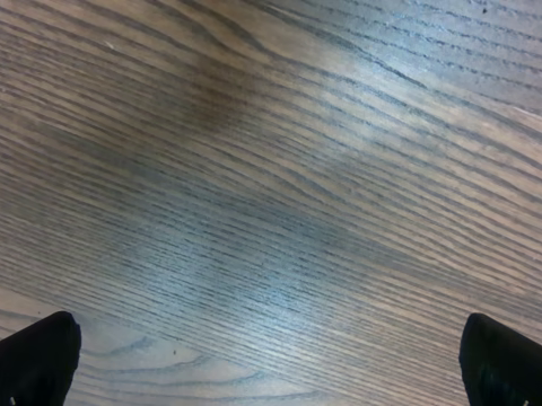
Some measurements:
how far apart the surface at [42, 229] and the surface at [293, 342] 13.2 centimeters
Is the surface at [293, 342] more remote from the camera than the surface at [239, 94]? yes
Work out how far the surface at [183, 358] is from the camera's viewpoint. 19.0 centimeters
